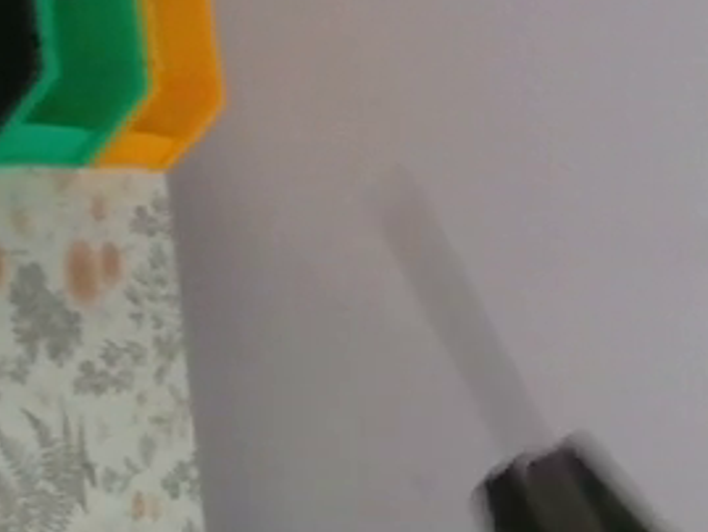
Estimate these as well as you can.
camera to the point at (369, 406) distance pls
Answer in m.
0.913 metres or so.

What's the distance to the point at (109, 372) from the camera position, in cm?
The depth is 74.6 centimetres.

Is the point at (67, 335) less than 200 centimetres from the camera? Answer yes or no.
Yes.

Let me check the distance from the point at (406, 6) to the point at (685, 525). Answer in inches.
The distance is about 16.8 inches.

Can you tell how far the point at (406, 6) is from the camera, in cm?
It's about 88.8 centimetres away.

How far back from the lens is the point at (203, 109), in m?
I'd estimate 0.772 metres.

